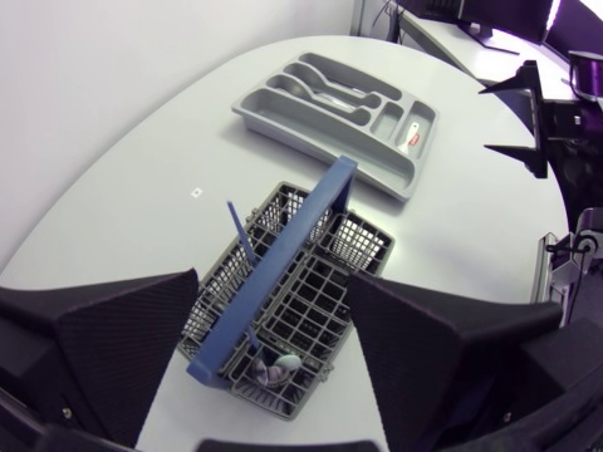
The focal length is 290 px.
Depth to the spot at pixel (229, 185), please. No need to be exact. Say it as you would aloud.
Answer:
forty-seven centimetres
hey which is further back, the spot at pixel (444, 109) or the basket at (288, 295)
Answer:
the spot at pixel (444, 109)
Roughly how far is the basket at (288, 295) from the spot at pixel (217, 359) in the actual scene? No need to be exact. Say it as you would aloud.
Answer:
twelve centimetres
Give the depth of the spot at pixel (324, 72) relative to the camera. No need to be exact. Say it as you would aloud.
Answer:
sixty-two centimetres
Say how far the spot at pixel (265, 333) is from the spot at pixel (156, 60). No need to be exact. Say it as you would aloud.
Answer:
sixty centimetres
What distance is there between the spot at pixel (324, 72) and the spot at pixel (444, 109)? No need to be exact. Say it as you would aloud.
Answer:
thirty-two centimetres
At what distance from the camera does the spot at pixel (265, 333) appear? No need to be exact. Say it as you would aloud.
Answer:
twenty-five centimetres
